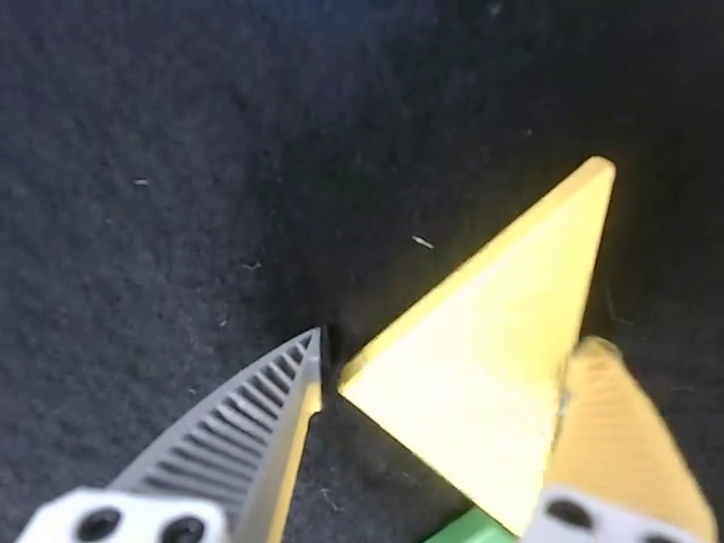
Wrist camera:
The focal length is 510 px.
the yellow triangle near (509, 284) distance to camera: 0.10 m.
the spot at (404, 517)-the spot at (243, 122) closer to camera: The spot at (243, 122).
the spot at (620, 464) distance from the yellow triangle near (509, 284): 0.04 m.
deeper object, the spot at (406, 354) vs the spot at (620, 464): The spot at (406, 354).
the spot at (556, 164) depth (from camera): 0.10 m.
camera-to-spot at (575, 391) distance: 0.10 m.
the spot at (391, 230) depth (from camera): 0.10 m.
